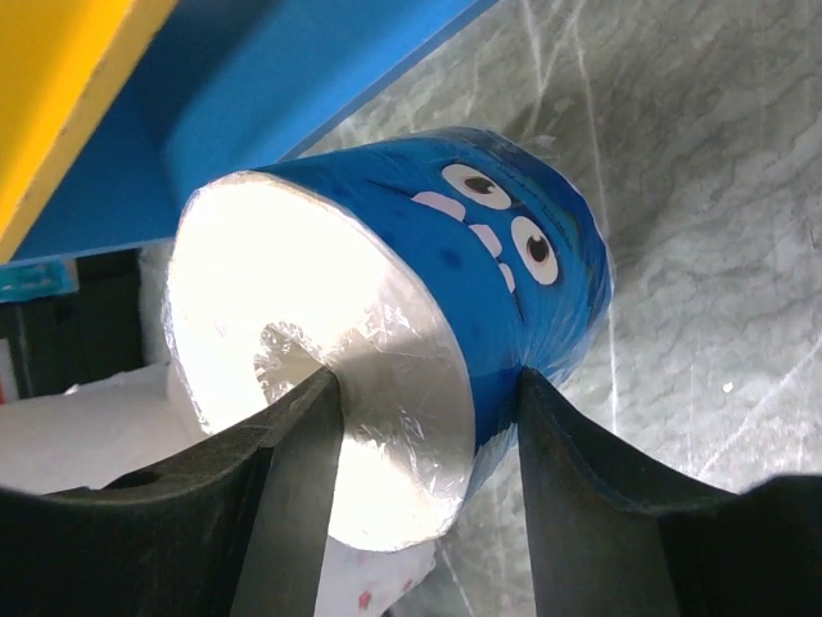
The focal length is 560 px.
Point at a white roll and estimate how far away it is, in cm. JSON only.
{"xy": [296, 296], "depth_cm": 13.5}
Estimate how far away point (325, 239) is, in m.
0.125
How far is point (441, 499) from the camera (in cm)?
13.5
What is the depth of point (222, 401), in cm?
16.2
